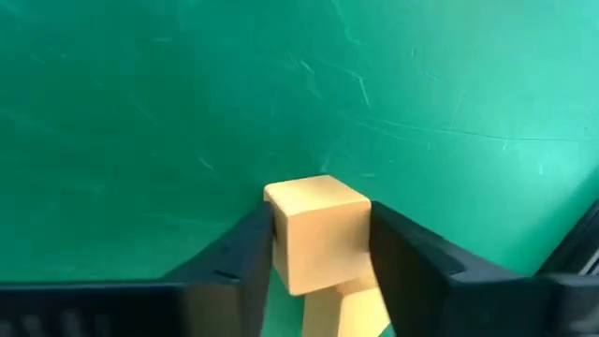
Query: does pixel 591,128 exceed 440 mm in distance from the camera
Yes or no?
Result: No.
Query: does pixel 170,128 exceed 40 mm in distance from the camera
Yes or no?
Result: Yes.
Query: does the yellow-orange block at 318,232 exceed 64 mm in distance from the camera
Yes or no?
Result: Yes.
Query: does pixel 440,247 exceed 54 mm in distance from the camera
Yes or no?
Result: Yes.
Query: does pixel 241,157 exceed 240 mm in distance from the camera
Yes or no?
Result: No.
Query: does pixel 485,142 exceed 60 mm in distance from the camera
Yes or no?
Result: Yes.
